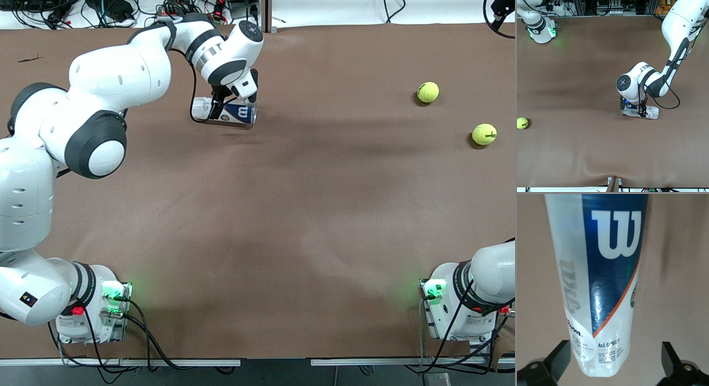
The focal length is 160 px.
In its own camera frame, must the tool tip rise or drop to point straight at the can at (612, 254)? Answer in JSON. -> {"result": "up"}
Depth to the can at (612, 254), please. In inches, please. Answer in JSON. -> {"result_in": 4.1}
